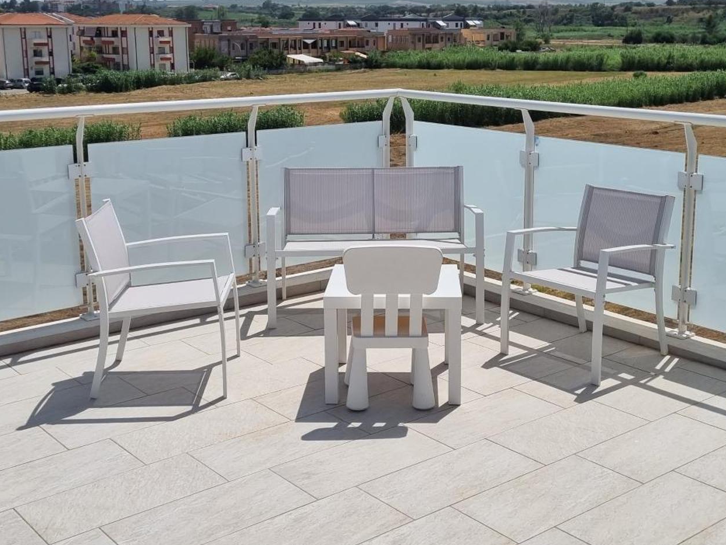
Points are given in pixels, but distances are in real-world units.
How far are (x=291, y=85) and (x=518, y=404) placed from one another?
5384cm

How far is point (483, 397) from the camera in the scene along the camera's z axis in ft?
14.5

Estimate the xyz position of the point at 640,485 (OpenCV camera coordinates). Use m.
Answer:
(1.03, 0.79, 3.52)

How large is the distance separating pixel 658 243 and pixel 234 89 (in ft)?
178

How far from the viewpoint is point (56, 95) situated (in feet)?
185

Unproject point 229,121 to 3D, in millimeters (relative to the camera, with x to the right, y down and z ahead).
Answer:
(-3306, -3736, 23591)

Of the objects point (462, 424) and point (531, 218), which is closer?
point (462, 424)

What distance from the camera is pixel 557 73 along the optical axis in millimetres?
57173

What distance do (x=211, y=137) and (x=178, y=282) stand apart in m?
1.06

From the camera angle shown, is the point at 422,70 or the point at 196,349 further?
the point at 422,70

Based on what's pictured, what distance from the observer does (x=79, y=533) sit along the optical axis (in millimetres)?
3275

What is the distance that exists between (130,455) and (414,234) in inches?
92.5

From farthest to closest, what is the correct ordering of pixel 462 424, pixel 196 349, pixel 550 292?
pixel 550 292 > pixel 196 349 > pixel 462 424

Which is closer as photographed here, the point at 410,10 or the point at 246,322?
the point at 246,322

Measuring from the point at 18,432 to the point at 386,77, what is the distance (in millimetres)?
52152

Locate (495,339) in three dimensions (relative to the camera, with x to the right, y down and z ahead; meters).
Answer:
(0.74, 0.37, 5.28)

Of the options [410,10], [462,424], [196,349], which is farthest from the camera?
[410,10]

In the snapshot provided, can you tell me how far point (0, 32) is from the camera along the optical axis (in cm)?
6586

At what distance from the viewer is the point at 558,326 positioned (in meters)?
5.49

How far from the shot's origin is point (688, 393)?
4.42 meters

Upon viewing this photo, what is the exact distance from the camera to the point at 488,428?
4.06 meters

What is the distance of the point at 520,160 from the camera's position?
18.8 feet

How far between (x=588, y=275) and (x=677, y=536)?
6.13 ft
